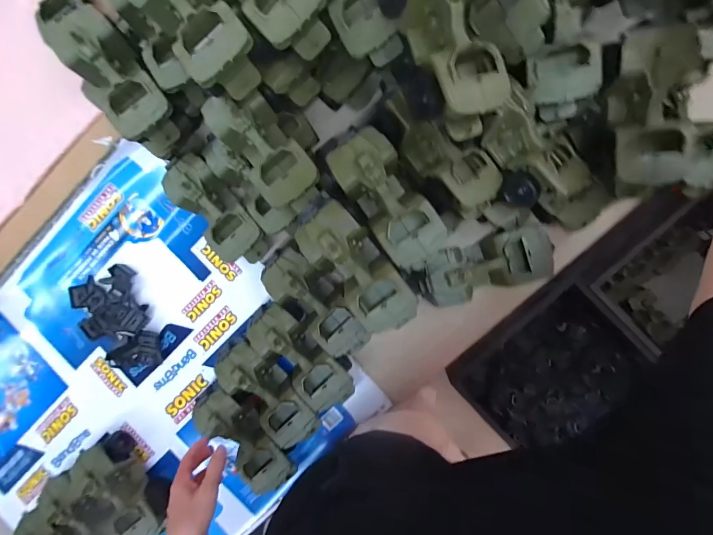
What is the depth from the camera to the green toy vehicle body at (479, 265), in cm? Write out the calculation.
Opposite edges: (411, 287), (553, 244)
Real size across the line of sight ≈ 21.8 cm
Size in pixels = √((553 − 411)² + (287 − 244)²) = 148 px
Focal length ≈ 360 px
Distance = focal length × real size / size in pixels = 360 × 21.8 / 148 = 53.0 cm
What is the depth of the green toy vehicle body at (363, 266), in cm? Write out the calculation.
Opposite edges: (313, 215), (405, 324)
Real size across the line of sight ≈ 18.1 cm
Size in pixels = √((405 − 313)² + (324 − 215)²) = 143 px
Distance = focal length × real size / size in pixels = 360 × 18.1 / 143 = 45.6 cm
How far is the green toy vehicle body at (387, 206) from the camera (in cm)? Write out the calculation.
Opposite edges: (346, 135), (430, 254)
Real size across the line of sight ≈ 18.4 cm
Size in pixels = √((430 − 346)² + (254 − 135)²) = 146 px
Distance = focal length × real size / size in pixels = 360 × 18.4 / 146 = 45.4 cm
